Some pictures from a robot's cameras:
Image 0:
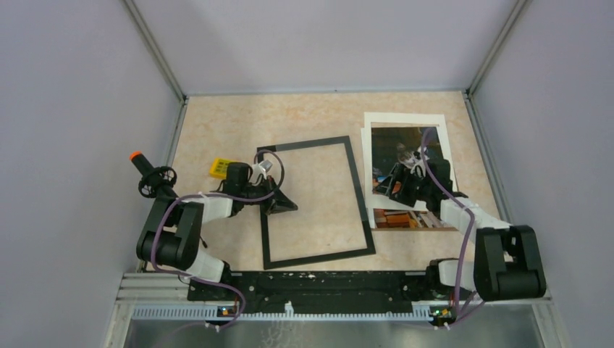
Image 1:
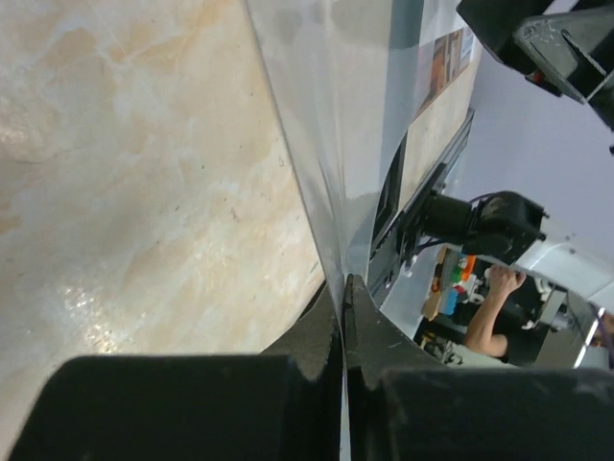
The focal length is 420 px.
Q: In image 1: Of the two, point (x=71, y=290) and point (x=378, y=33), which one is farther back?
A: When point (x=71, y=290) and point (x=378, y=33) are compared by camera distance, the farther is point (x=378, y=33).
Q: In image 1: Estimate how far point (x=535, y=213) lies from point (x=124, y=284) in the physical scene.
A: distance from point (x=124, y=284) to point (x=535, y=213) is roughly 50.4 centimetres
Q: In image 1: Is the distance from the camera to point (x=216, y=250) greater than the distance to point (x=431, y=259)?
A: No.
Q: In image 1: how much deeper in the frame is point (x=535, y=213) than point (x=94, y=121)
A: The distance from the camera to point (x=535, y=213) minus the distance to point (x=94, y=121) comes out to 38.6 centimetres.
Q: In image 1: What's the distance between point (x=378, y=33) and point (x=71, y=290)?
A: The 3D distance between point (x=378, y=33) and point (x=71, y=290) comes to 22.6 centimetres.
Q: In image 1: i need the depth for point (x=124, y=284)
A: Point (x=124, y=284) has a depth from the camera of 14.5 centimetres.
